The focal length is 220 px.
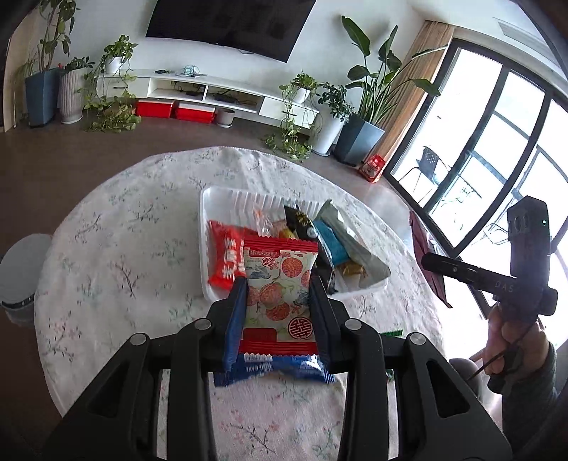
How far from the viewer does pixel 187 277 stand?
24.4cm

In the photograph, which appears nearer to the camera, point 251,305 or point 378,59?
point 251,305

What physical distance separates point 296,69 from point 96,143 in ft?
6.15

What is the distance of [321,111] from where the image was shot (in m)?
1.89

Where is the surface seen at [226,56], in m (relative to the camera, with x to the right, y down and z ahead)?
(-0.458, -1.569, 1.518)

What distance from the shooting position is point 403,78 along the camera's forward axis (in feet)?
5.84

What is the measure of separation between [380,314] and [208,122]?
200.1cm

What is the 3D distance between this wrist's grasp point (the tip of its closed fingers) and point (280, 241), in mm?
27

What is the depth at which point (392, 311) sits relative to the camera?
31.9 centimetres

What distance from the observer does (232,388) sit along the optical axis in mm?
171

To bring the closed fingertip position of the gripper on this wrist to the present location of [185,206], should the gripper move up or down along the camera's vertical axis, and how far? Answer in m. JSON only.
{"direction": "up", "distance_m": 0.068}

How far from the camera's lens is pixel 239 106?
1688 mm

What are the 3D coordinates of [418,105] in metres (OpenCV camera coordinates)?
(1.641, -1.421, 1.847)

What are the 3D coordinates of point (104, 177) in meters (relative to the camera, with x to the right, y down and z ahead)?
(-0.954, -0.282, 0.919)

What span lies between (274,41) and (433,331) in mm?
2241

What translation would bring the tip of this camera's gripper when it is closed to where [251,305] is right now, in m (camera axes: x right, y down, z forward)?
(-0.013, 0.006, -0.020)

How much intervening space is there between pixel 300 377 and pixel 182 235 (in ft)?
0.77

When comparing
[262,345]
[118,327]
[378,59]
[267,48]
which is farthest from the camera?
[378,59]

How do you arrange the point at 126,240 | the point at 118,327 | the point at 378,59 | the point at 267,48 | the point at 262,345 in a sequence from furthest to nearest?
1. the point at 378,59
2. the point at 267,48
3. the point at 126,240
4. the point at 118,327
5. the point at 262,345

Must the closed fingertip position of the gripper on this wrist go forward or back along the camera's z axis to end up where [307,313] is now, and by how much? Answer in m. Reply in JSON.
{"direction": "back", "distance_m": 0.021}

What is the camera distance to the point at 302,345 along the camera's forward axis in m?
0.10

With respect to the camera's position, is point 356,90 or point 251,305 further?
point 356,90

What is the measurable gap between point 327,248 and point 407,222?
2.00 metres

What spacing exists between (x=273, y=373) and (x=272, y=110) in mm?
1930

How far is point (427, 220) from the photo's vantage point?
2.05 metres

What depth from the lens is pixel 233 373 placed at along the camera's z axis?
0.538 feet
